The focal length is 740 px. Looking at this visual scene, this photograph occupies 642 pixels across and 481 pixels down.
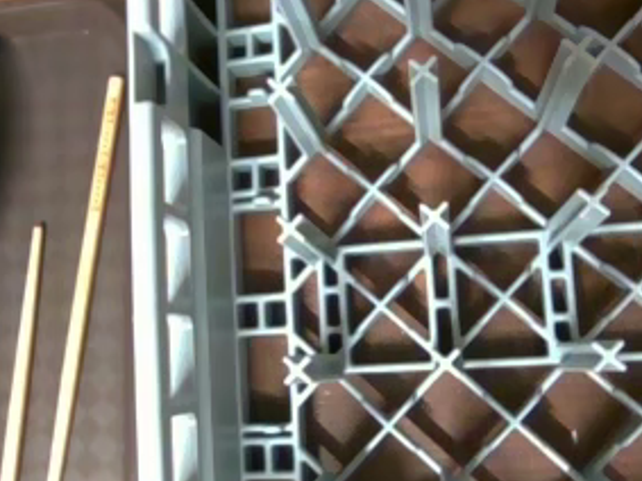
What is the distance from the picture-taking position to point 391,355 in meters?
0.341

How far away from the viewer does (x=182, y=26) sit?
31.7 centimetres

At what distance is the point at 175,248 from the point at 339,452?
5.01 inches

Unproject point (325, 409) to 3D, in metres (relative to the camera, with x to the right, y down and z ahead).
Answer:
(0.002, 0.080, 0.346)

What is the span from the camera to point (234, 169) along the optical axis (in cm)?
36.3

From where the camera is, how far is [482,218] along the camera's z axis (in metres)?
0.344

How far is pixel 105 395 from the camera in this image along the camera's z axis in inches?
14.41

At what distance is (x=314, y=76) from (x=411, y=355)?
0.144m

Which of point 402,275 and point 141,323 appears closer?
point 141,323

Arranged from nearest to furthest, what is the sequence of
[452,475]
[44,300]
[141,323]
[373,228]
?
[141,323], [452,475], [373,228], [44,300]

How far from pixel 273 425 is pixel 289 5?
0.615 feet

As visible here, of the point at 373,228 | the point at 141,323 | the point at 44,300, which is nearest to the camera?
the point at 141,323

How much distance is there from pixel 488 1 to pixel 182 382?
0.228 meters

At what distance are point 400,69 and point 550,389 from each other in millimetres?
164

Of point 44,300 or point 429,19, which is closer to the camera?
point 429,19

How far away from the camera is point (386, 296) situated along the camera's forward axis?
0.339 m

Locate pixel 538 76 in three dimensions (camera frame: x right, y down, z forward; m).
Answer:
(0.100, -0.075, 0.353)

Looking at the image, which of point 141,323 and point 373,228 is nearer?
point 141,323

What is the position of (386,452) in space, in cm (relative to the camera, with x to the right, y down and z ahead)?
(3.0, 9.8, 33.8)

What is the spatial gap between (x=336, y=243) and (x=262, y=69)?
97 millimetres

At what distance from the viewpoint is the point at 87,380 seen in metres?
0.369

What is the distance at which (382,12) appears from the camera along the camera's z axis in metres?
0.371

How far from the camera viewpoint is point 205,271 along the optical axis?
322mm
